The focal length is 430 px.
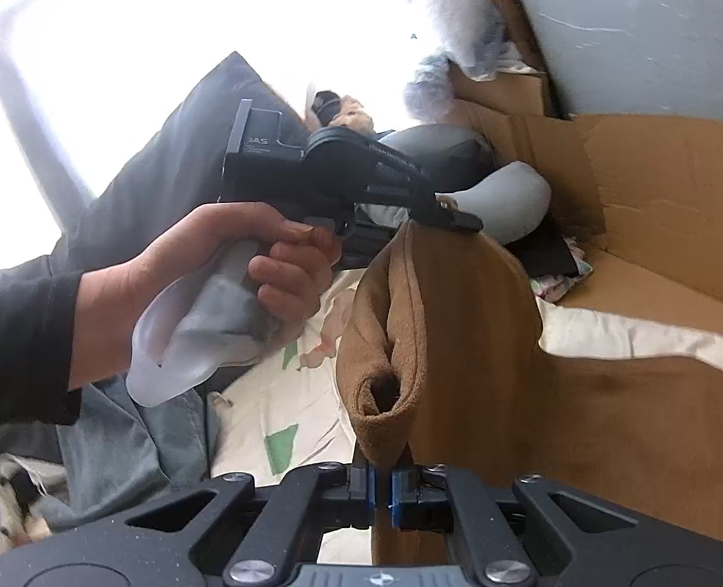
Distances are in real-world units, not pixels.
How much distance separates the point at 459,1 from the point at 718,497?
64.9 cm

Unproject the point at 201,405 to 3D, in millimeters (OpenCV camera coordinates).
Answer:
(-240, 161, 599)

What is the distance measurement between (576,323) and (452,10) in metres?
0.46

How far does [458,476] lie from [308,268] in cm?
17.2

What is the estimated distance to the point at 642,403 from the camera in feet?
1.04

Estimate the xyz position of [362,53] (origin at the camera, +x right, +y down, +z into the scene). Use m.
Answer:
(-0.004, -0.465, 0.749)

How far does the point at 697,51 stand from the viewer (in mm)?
305

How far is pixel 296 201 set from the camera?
250 mm

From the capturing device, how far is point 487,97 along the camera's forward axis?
63.2 centimetres

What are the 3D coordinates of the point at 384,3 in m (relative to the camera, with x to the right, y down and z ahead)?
(0.032, -0.536, 0.666)

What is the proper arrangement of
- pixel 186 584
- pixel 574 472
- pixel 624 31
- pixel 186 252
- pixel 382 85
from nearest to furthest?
1. pixel 186 584
2. pixel 186 252
3. pixel 574 472
4. pixel 624 31
5. pixel 382 85

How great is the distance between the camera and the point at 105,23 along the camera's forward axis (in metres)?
0.62

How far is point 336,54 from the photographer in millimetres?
745

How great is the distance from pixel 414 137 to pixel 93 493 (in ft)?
2.44

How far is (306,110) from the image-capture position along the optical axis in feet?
2.50

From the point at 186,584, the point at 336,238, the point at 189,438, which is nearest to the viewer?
the point at 186,584

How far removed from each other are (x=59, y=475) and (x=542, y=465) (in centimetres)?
74.9

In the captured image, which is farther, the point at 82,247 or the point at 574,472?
the point at 82,247

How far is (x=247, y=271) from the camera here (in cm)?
22.9

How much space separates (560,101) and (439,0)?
0.23 meters

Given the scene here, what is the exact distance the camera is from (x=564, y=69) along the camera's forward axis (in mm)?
514

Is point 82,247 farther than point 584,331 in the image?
Yes
